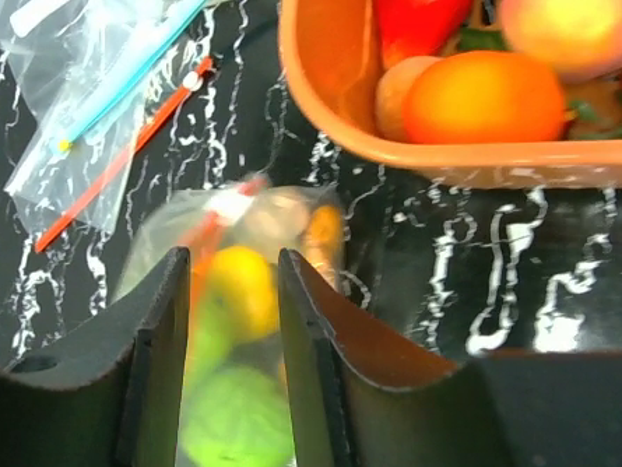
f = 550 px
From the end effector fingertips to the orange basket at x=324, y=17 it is 204 mm.
